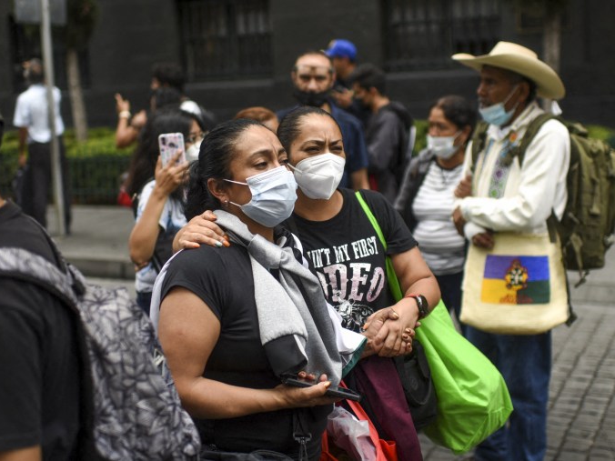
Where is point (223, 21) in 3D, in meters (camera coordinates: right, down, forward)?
(-1.55, -3.85, 17.87)

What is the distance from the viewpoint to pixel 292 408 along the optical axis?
2.75 metres

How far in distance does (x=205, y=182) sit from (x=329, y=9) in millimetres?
13862

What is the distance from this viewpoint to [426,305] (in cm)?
333

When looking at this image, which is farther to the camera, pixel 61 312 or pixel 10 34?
pixel 10 34

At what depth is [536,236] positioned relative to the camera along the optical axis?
4.42 metres

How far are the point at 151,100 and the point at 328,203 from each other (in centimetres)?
479

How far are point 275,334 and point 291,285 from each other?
22 centimetres

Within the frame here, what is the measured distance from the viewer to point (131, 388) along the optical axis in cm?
204

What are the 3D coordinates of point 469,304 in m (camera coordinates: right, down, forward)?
(0.77, 0.35, 4.58)

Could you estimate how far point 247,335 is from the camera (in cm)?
266

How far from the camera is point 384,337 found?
125 inches

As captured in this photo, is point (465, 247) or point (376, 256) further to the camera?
point (465, 247)

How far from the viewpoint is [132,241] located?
14.1 feet

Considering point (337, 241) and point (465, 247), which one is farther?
point (465, 247)

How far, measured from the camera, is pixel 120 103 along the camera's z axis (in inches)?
366

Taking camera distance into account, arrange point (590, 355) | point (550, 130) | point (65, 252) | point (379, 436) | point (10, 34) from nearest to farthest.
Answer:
1. point (379, 436)
2. point (550, 130)
3. point (590, 355)
4. point (65, 252)
5. point (10, 34)

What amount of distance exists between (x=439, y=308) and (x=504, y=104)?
135cm

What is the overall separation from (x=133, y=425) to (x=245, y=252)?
0.85 metres

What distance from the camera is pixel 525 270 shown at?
175 inches

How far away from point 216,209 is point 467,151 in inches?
92.4

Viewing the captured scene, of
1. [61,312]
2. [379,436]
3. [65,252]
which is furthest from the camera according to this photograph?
[65,252]

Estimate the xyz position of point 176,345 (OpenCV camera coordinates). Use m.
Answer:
(-0.35, 0.31, 2.60)
